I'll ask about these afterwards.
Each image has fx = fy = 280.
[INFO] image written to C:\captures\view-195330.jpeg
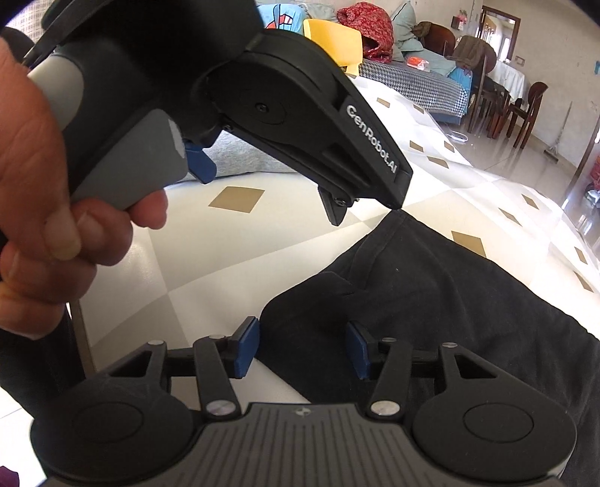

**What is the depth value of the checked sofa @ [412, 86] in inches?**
47.5 inches

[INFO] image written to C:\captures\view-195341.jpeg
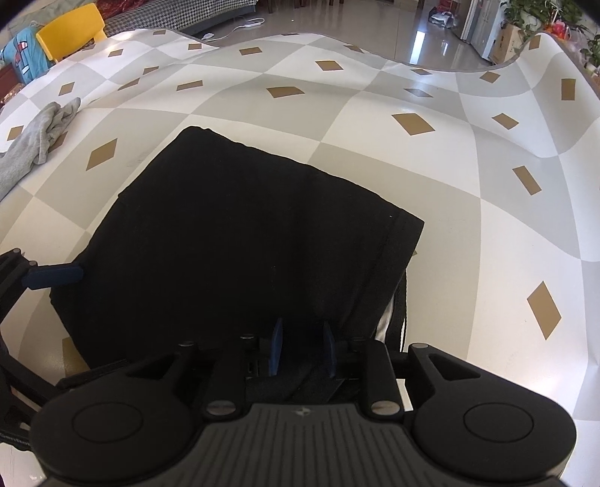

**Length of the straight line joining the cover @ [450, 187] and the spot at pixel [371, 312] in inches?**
7.2 inches

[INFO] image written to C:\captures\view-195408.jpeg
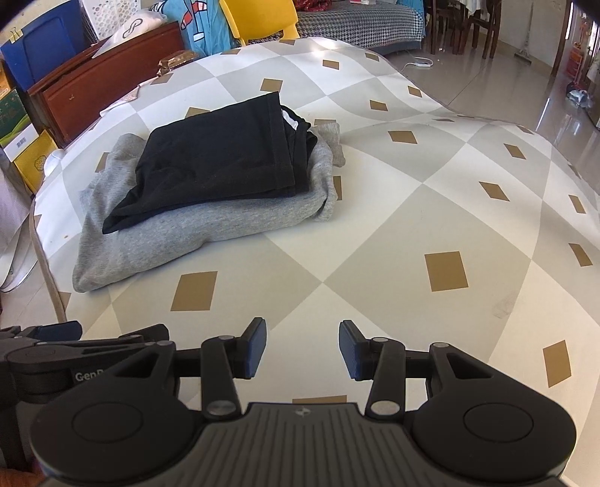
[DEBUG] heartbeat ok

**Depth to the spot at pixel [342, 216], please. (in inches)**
12.1 inches

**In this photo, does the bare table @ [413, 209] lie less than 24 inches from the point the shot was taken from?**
yes

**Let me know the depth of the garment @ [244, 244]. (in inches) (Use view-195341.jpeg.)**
6.2 inches

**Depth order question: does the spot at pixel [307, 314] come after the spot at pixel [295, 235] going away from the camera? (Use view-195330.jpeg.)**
no

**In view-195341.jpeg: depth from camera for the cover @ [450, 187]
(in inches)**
9.7 inches

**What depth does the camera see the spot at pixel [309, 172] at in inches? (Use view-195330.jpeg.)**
5.2 inches

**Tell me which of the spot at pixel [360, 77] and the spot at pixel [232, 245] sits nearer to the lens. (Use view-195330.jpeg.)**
the spot at pixel [232, 245]

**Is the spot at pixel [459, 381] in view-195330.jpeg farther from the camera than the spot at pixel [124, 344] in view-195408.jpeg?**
no

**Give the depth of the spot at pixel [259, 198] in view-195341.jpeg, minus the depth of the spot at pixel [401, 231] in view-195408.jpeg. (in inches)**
-4.9 inches

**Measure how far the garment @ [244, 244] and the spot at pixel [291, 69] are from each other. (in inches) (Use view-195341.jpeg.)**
16.6 inches

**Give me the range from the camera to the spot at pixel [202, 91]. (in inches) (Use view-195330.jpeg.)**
3.0 inches

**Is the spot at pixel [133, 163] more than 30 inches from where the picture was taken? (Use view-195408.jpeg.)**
no

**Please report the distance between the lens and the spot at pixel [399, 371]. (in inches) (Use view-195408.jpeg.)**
2.9 inches

